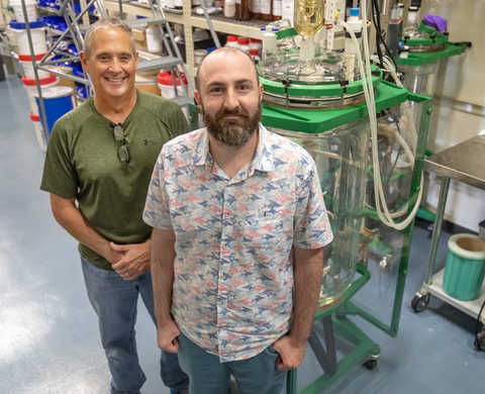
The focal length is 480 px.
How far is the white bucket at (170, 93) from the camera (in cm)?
321.7
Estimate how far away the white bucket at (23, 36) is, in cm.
389.1
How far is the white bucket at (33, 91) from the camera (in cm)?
385.2
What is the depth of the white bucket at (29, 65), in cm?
385.9
